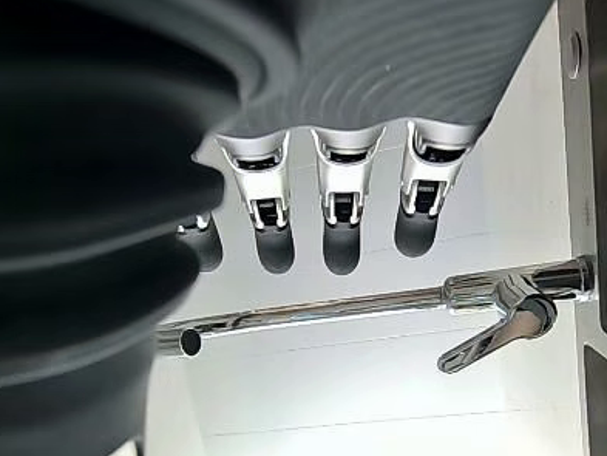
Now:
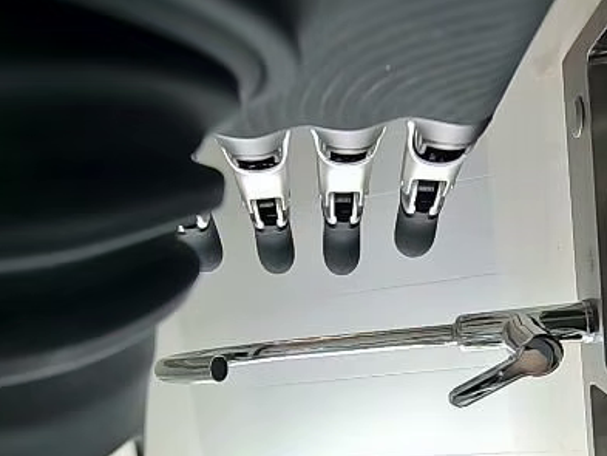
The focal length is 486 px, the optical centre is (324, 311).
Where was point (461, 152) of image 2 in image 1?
on the gripper
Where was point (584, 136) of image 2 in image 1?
[581, 78]
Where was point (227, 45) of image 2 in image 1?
on the gripper
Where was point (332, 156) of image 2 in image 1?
on the gripper
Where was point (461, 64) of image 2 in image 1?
on the gripper
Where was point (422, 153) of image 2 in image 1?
on the gripper
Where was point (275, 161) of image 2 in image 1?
on the gripper
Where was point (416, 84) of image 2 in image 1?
on the gripper
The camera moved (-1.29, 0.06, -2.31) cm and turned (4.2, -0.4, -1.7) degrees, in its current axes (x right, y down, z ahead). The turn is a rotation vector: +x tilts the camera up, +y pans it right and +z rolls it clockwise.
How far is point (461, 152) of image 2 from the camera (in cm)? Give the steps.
Match in image 1: it moves with the camera, so can't triangulate
Depth ≈ 13.2 cm
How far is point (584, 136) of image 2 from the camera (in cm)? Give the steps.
Match in image 1: (581, 78)
Lens distortion: small
With the camera's turn undone = (581, 78) rotated by (-4.2, 0.4, 1.7) degrees = (583, 127)
Shift in y = 127 - 136 = -9 px, too small to triangulate
Depth ≈ 46.5 cm
